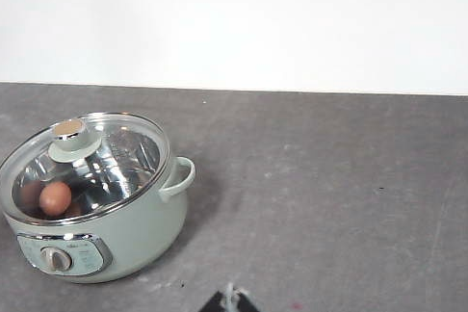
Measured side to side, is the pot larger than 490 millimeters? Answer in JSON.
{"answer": false}
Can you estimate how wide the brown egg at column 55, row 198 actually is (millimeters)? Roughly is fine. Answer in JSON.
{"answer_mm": 49}
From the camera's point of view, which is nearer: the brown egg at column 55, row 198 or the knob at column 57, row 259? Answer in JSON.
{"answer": "knob"}
